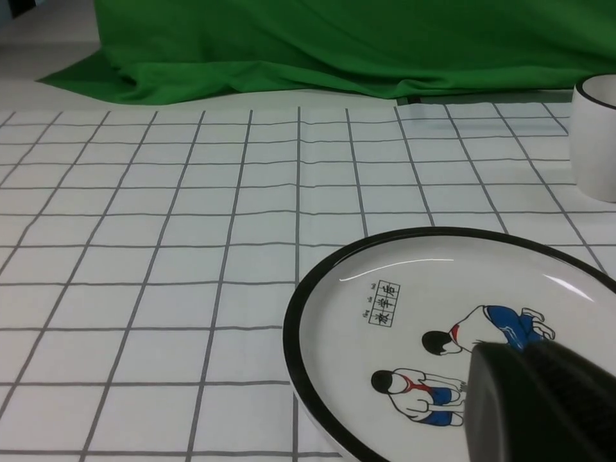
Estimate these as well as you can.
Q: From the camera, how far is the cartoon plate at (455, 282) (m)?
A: 0.344 m
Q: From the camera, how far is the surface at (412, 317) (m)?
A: 0.321 m
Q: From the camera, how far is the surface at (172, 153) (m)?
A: 0.503 m
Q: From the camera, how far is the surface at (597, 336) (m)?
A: 0.308 m
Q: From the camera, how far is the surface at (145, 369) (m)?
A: 0.297 m
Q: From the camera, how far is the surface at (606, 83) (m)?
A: 0.429 m
